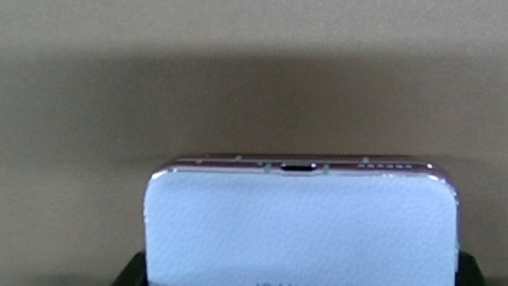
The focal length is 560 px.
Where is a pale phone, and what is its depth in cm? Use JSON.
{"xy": [300, 272], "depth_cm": 12.7}
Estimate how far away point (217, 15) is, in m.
0.140
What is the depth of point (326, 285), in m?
0.127
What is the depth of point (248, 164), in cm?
13.1
